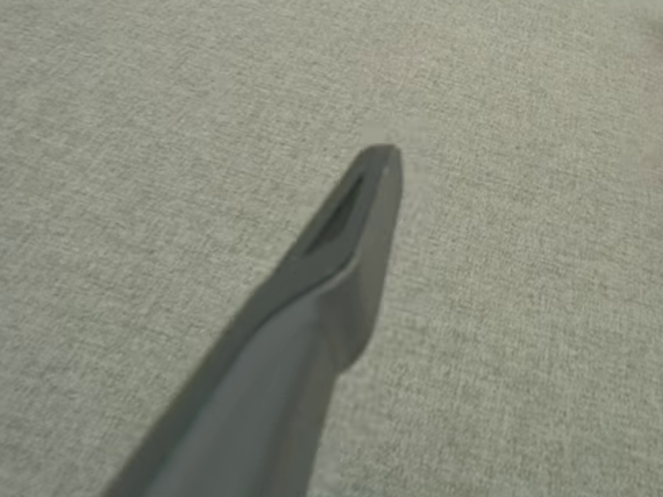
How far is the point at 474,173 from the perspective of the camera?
22.7cm

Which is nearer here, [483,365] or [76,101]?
[483,365]

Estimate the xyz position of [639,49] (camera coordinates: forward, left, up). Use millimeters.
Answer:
(291, -148, 96)

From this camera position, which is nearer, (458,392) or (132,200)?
(458,392)

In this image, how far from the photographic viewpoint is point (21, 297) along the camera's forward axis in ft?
0.641

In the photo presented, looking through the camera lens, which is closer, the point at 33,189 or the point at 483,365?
the point at 483,365

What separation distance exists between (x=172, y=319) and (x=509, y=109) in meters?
0.141

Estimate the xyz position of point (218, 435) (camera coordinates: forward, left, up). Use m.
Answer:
(0.069, 0.010, -0.017)

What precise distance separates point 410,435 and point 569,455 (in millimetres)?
42

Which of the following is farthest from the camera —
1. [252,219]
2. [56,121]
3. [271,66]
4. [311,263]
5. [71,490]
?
[271,66]

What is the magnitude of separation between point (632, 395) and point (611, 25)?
0.208 m

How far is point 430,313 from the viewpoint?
19.4cm

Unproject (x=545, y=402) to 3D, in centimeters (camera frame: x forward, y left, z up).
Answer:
(18.0, -5.7, -4.2)

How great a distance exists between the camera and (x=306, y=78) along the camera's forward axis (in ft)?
0.829

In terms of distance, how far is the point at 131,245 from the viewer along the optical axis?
0.673 feet

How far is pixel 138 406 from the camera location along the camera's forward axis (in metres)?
0.180

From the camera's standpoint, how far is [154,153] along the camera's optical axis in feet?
0.741

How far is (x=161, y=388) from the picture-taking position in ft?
0.597

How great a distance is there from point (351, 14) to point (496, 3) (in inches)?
3.00

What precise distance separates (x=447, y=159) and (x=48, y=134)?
0.125m

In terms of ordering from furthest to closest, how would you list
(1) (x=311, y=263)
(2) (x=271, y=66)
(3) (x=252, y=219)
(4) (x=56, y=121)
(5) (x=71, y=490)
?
(2) (x=271, y=66)
(4) (x=56, y=121)
(3) (x=252, y=219)
(5) (x=71, y=490)
(1) (x=311, y=263)

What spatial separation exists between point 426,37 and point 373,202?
20.6 cm

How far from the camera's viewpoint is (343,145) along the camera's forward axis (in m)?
0.232
